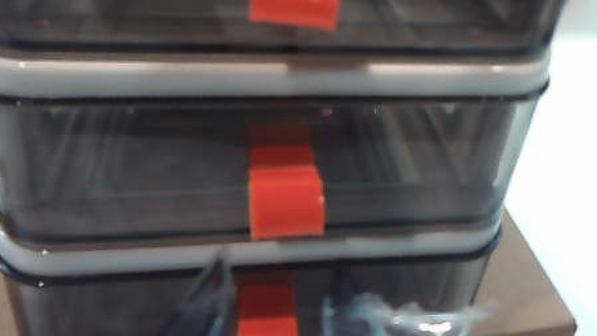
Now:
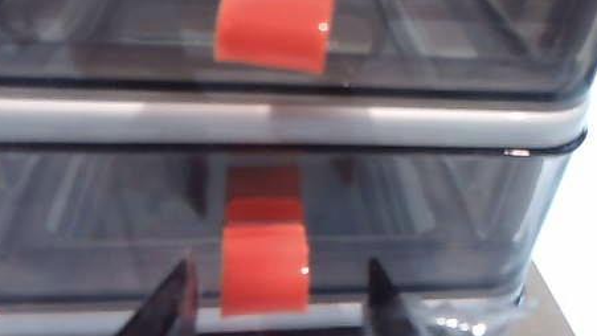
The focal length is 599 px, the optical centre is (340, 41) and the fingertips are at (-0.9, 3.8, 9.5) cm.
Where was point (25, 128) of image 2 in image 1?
[75, 85]
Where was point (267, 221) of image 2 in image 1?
[285, 163]
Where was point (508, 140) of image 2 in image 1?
[485, 89]
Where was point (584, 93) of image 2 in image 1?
[546, 49]
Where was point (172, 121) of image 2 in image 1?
[201, 77]
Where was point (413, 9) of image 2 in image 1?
out of view
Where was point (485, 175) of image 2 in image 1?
[465, 123]
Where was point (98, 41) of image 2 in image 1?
[130, 13]
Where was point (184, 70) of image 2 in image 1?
[208, 35]
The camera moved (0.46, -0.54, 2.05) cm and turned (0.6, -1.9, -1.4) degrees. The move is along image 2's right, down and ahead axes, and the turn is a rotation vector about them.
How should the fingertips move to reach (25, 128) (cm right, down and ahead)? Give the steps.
In image 1: (75, 85)
Lens distortion: small
Without the rotation = (75, 85) rotated by (-0.6, 1.9, 1.4) degrees = (97, 84)
Shift in x = 97 - 25 = 72 px
Pixels from centre = 97 - 340 = -243 px
Depth = (focal length * move right - pixels from centre * move ahead) / shift = (599 * 0.46 - (-243) * 2.05) / 72 = (275.54 - (-498.15)) / 72 = 773.69 / 72 = 10.7 cm
Right of the camera = (x - centre x) * depth / focal length = (25 - 340) * 10.7 / 599 = -5.6 cm
Down from the camera = (y - centre y) * depth / focal length = (128 - 41) * 10.7 / 599 = 1.6 cm
From the fingertips = (right, down, depth) - fingertips = (-5.6, 1.6, 10.7) - (-0.9, 3.8, 9.5) = (-4.7, -2.2, 1.2) cm
Is that point where the fingertips would close? no
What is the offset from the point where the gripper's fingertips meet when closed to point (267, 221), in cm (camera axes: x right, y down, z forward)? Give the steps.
In image 1: (285, 163)
Lens distortion: small
Without the rotation = (285, 163) rotated by (-0.6, 1.9, 1.4) degrees = (302, 168)
Shift in y = 168 - 221 = -53 px
Pixels from centre = 168 - 41 = 127 px
Depth = (focal length * move down - pixels from centre * move ahead) / shift = (599 * (-0.54) - 127 * 2.05) / (-53) = (-323.46 - 260.35) / (-53) = -583.81 / (-53) = 11.0 cm
Right of the camera = (x - centre x) * depth / focal length = (267 - 340) * 11.0 / 599 = -1.3 cm
Down from the camera = (y - centre y) * depth / focal length = (221 - 41) * 11.0 / 599 = 3.3 cm
From the fingertips = (right, down, depth) - fingertips = (-1.3, 3.3, 11.0) - (-0.9, 3.8, 9.5) = (-0.4, -0.5, 1.5) cm
Is that point where the fingertips would close? no
